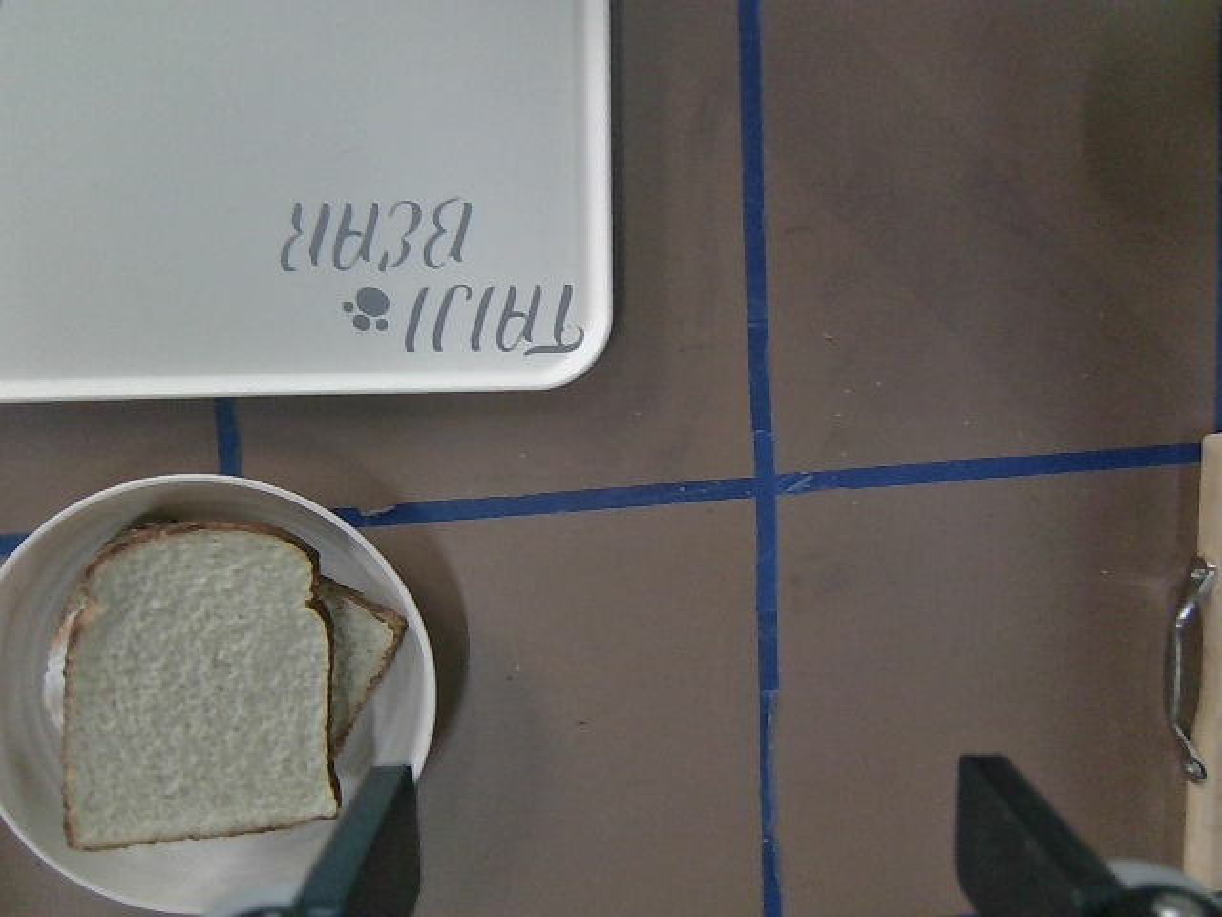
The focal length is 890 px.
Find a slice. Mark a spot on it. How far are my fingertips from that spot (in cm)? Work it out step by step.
Where the fingertips would meet: at (680, 778), depth ≈ 16.0 cm
Slice: at (197, 673), depth ≈ 36.7 cm
Forward = object depth − fingertip depth = 36.7 − 16.0 = 20.7 cm
Right of the fingertips ≈ -18.4 cm
Down from the fingertips ≈ 3.1 cm
Distance = √(forward² + right² + down²) = √(20.7² + (-18.4)² + 3.1²) = 27.9 cm
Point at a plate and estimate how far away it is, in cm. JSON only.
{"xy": [184, 877], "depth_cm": 40.6}
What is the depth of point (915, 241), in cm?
42.0
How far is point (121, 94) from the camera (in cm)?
37.9
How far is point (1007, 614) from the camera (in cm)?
44.4
